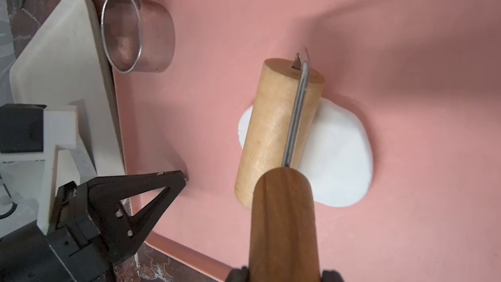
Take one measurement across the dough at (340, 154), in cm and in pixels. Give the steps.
Physical size ≈ 6.5 cm
Edge pixels: (326, 205), (353, 113)
Apparent size = √((353 - 326)² + (205 - 113)²) = 96 px
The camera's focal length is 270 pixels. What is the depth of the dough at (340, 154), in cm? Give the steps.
Depth = focal length · physical size / apparent size = 270 · 6.5 / 96 = 18.3 cm
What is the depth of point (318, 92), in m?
0.159
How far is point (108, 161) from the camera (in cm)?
38.1
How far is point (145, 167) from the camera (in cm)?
33.0
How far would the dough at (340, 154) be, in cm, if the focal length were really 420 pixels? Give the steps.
Depth = focal length · physical size / apparent size = 420 · 6.5 / 96 = 28.4 cm
